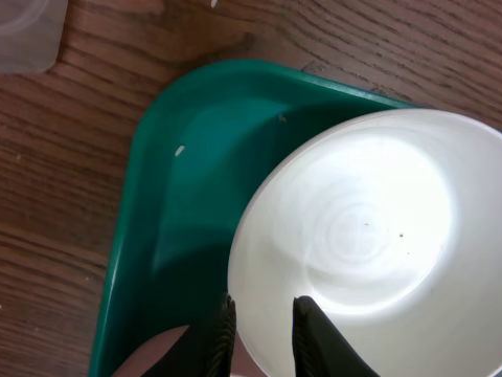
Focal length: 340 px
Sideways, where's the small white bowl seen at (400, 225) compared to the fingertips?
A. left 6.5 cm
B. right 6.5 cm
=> B
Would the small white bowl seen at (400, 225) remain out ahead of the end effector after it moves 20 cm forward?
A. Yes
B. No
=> B
